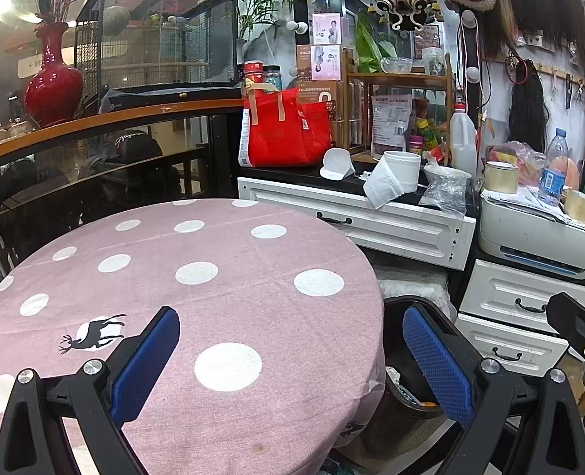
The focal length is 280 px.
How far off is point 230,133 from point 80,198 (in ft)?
2.709

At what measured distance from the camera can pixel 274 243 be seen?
0.516 m

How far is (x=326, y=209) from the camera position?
810 mm

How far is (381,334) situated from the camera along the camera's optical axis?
11.79 inches

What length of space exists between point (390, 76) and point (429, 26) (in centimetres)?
39.6

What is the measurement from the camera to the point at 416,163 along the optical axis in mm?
643

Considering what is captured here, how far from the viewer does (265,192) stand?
3.022 feet

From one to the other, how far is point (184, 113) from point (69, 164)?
0.787 meters

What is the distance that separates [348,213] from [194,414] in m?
0.661

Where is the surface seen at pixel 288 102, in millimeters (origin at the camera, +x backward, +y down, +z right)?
(-796, -417, -12)

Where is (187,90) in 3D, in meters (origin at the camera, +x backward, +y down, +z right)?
(-0.791, -0.488, -0.350)

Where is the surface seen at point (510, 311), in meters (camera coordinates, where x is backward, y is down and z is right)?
(-0.590, 0.212, 0.613)

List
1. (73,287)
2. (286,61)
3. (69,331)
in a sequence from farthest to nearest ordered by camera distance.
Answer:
1. (286,61)
2. (73,287)
3. (69,331)

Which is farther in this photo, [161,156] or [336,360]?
[161,156]

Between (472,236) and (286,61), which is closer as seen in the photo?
(472,236)

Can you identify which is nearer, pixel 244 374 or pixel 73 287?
pixel 244 374

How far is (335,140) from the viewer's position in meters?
0.977

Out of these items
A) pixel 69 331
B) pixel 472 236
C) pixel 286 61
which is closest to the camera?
pixel 69 331

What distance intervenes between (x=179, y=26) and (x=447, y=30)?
1.107 meters

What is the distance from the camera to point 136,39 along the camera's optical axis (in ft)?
2.269

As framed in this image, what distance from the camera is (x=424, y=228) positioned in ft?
2.172

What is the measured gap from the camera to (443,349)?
0.253ft

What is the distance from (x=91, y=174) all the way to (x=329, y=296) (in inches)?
52.87
